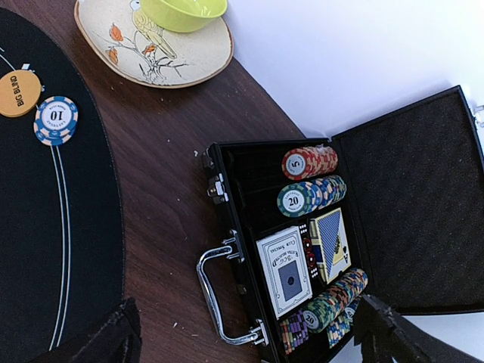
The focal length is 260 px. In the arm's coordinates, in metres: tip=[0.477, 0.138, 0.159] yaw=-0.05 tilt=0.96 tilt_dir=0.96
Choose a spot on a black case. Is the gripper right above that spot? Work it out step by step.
Black case: at (411, 165)
Where the gripper would land: (150, 288)
Error right in the image ≈ 0.273 m
Error up in the image ≈ 0.134 m
Image right, in the arm's axes = (cos(yaw), sin(yaw)) = (cos(-0.05), sin(-0.05)) = (0.999, -0.050)
Image up, in the arm's axes = (-sin(yaw), cos(yaw)) = (0.050, 0.999)
Move = error right * image right + error up * image up = 0.273 * (0.999, -0.050) + 0.134 * (0.050, 0.999) = (0.279, 0.120) m
Goal = tip + move = (0.477, 0.138) + (0.279, 0.120) = (0.756, 0.258) m
Length of the move = sqrt(0.279^2 + 0.120^2) = 0.304 m
Lined up (within 0.02 m)? 0.304 >= 0.02, so no
